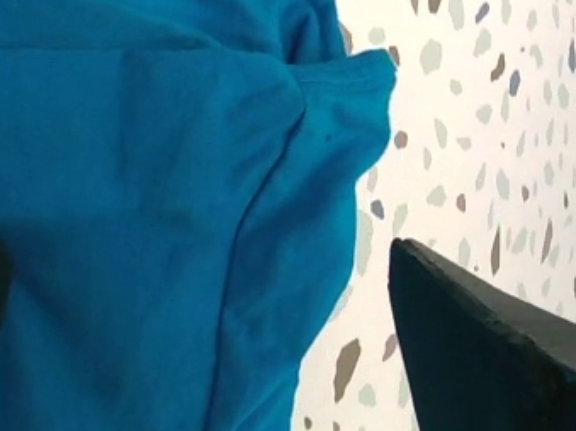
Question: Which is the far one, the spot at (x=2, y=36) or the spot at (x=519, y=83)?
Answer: The spot at (x=519, y=83).

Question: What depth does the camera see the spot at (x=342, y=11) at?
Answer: Roughly 227 millimetres.

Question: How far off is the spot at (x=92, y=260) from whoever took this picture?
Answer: Roughly 152 millimetres.

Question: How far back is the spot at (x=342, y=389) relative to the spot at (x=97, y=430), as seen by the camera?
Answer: Roughly 96 millimetres.

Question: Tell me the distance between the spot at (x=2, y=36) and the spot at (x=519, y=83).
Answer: Roughly 281 millimetres.

